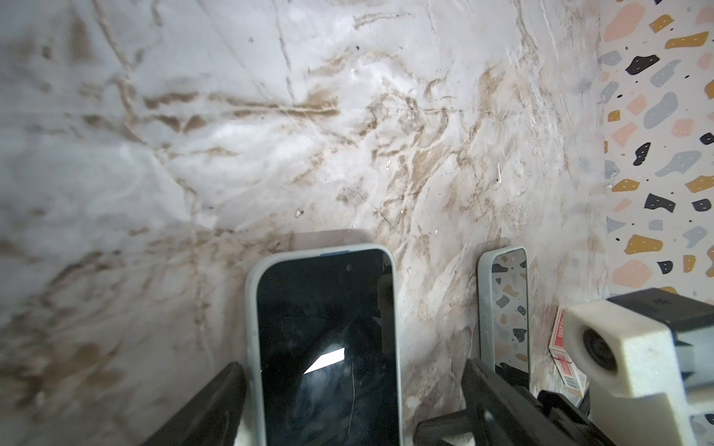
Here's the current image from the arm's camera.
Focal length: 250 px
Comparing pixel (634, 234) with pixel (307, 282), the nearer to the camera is pixel (307, 282).
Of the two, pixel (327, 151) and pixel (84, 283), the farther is pixel (327, 151).
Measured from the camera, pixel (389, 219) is 147mm away.
